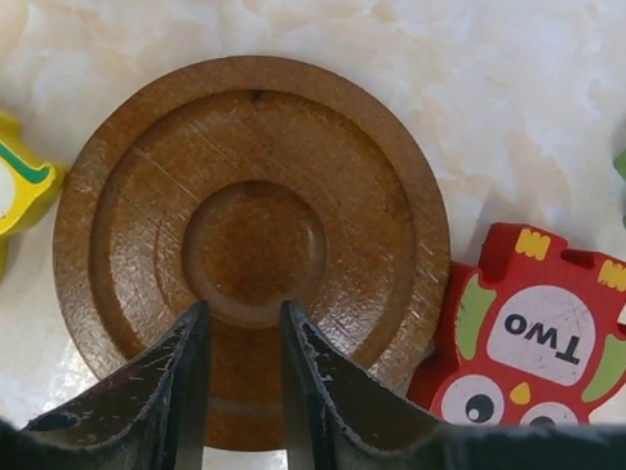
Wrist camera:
How far is the red owl at (524, 336) away from the spot at (257, 287)? Use a full sentence.
Measured in 3D, the distance from the red owl at (524, 336) to the spot at (257, 287) is 7.4 cm.

please estimate depth for the red owl at (524, 336)
Use a full sentence.
The estimated depth of the red owl at (524, 336) from the camera is 15.8 cm.

Tell me how far it is between the coaster at (252, 205) and the spot at (217, 457). Use a full sentence.
Measured in 3D, the distance from the coaster at (252, 205) to the spot at (217, 457) is 7.7 cm.

